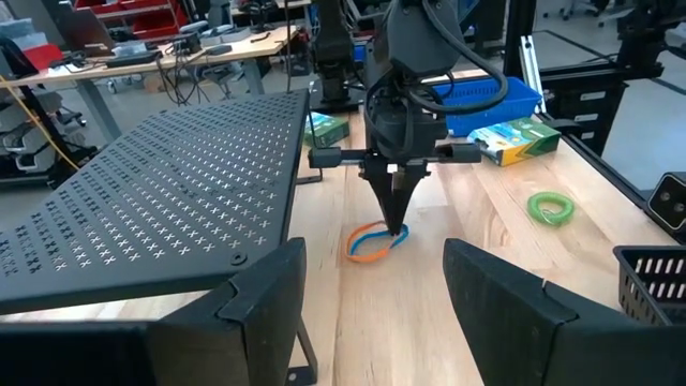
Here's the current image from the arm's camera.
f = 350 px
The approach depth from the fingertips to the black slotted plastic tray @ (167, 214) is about 130 millimetres.
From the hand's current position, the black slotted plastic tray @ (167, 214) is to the left.
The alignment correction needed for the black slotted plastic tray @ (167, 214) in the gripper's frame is 138 millimetres to the left and 41 millimetres down.
